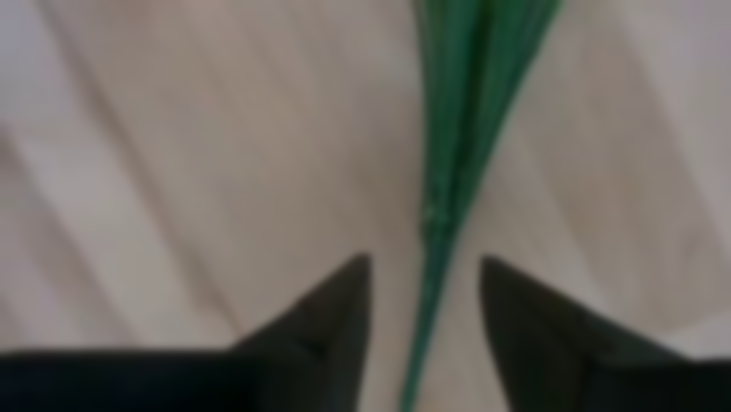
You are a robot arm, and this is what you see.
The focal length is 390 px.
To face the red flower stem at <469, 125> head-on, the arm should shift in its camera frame up.
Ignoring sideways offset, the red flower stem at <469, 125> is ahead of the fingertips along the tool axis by 5.1cm.
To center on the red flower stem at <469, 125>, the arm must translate right.
